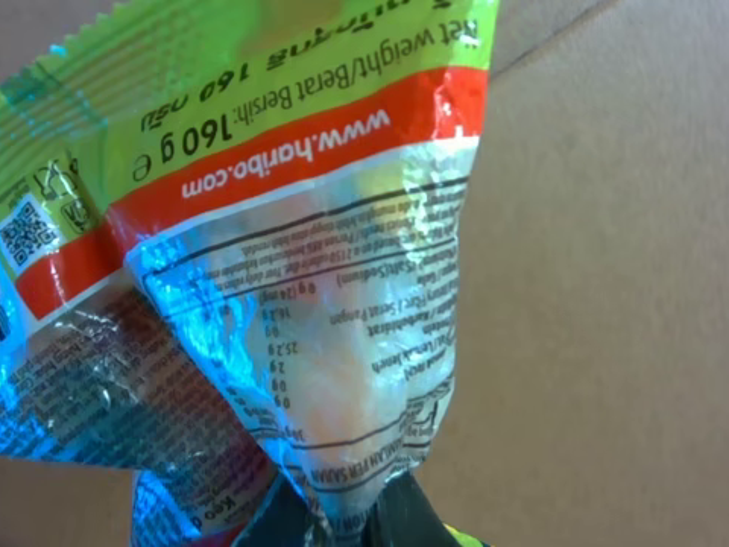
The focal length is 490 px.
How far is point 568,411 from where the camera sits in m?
0.228

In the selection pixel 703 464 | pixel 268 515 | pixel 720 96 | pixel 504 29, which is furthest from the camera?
pixel 703 464

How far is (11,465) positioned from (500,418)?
0.204 meters

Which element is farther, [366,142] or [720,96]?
[720,96]

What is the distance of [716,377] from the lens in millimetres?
237

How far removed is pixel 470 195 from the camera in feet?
0.611

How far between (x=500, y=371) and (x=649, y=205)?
9.0cm

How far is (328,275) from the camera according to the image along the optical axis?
74mm

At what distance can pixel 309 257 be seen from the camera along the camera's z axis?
0.245 feet

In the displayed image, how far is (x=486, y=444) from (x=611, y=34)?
0.565 feet

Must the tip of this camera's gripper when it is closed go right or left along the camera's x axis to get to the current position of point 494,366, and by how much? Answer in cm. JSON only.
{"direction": "right", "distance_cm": 5.9}

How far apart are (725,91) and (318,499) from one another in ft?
0.698

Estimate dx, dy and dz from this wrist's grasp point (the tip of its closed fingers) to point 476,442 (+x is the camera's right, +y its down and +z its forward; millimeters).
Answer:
(54, 42, 129)

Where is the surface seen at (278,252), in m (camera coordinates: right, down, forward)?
(-0.013, -0.003, 0.076)

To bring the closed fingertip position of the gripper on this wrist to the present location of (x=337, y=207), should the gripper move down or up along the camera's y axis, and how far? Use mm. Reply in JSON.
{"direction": "up", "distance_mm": 44}

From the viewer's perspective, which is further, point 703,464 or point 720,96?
point 703,464

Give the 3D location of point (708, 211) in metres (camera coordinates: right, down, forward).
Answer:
(0.142, -0.025, 0.207)

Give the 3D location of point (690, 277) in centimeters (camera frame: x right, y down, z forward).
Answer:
(14.0, 0.2, 21.6)

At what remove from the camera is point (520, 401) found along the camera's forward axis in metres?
0.222

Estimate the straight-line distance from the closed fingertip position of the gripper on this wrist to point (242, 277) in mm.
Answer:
41

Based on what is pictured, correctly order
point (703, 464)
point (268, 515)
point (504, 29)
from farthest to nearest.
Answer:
1. point (703, 464)
2. point (504, 29)
3. point (268, 515)

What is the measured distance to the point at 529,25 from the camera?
0.556 ft

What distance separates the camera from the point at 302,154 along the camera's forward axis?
74 millimetres

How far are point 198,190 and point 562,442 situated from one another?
21.7cm

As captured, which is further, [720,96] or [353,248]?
[720,96]

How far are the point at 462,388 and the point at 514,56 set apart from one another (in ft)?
0.431

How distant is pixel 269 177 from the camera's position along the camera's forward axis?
0.245ft
